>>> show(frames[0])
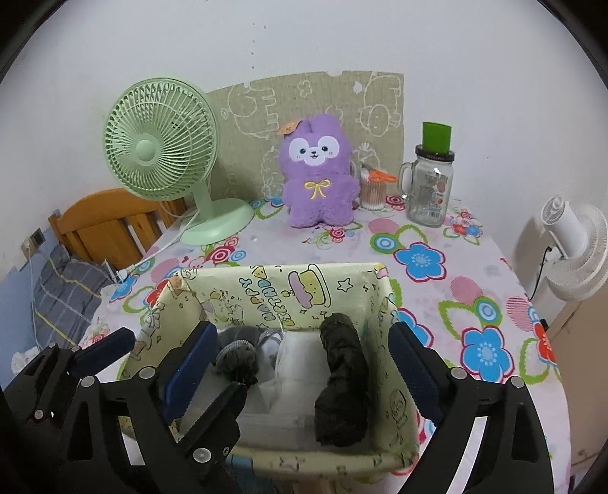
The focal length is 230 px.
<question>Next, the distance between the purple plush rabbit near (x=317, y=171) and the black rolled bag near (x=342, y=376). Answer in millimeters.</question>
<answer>329 millimetres</answer>
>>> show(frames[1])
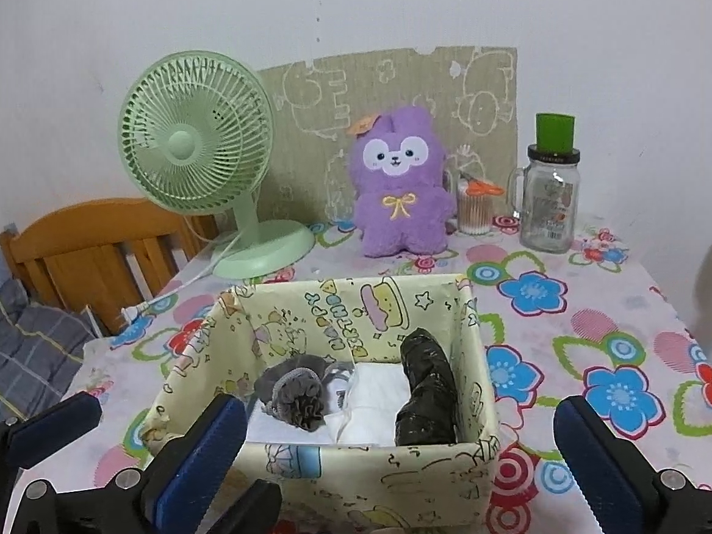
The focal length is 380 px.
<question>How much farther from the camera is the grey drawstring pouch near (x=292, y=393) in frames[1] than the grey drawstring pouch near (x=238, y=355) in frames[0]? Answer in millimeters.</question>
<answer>73 millimetres</answer>
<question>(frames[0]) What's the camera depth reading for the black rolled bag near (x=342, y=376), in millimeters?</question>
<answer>139 millimetres</answer>
